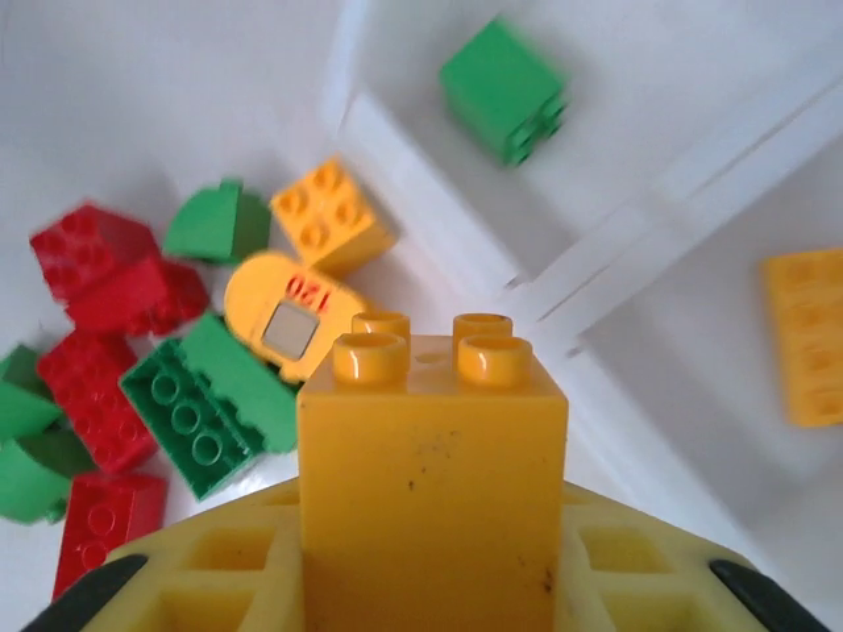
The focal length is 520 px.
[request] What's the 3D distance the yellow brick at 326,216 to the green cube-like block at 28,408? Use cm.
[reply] They're about 16.5 cm apart.
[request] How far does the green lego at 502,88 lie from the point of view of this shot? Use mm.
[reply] Its depth is about 192 mm.
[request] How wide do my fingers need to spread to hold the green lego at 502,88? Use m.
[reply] My estimate is 0.046 m.
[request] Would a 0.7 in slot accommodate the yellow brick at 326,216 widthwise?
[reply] No.
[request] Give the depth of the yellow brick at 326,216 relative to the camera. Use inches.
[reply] I'd say 7.7 in.
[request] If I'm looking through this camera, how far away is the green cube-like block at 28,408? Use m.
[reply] That's 0.230 m.
